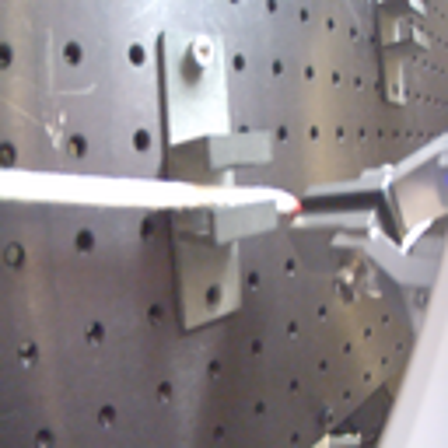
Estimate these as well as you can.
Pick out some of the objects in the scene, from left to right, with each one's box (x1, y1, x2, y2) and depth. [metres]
1. metal bracket: [161, 32, 276, 329], 0.117 m
2. metal screw: [189, 35, 214, 70], 0.139 m
3. metal bracket: [378, 0, 430, 105], 0.231 m

